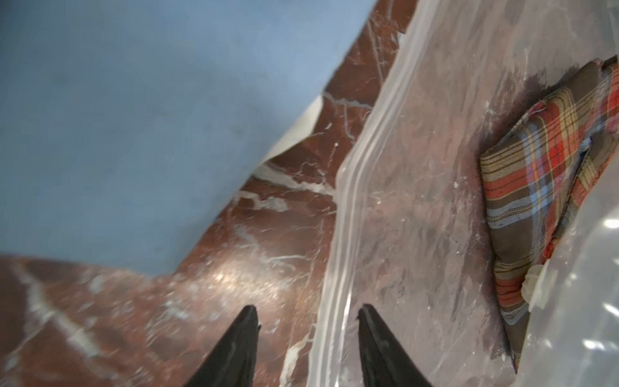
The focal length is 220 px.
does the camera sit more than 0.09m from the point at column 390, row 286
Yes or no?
yes

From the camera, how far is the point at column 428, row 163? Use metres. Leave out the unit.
0.181

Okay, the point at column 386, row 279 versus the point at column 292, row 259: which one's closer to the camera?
point at column 292, row 259

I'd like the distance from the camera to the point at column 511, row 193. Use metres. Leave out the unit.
0.214

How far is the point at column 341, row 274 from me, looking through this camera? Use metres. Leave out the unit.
0.164

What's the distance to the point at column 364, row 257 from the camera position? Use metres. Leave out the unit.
0.170

